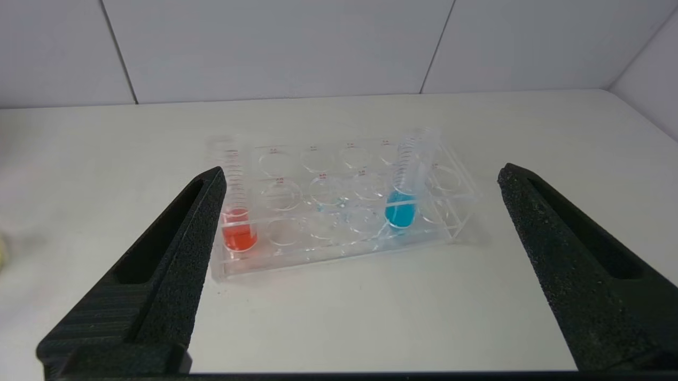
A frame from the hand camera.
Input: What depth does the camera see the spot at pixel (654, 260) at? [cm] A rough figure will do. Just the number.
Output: 40
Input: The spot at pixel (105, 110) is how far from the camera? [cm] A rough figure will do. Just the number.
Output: 42
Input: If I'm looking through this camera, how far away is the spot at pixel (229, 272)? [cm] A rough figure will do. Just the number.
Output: 31
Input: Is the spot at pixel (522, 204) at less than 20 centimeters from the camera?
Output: yes
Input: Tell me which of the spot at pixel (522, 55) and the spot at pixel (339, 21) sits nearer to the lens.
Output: spot at pixel (339, 21)
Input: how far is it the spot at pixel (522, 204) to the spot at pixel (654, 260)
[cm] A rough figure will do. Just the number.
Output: 43
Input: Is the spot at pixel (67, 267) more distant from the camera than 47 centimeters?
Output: no
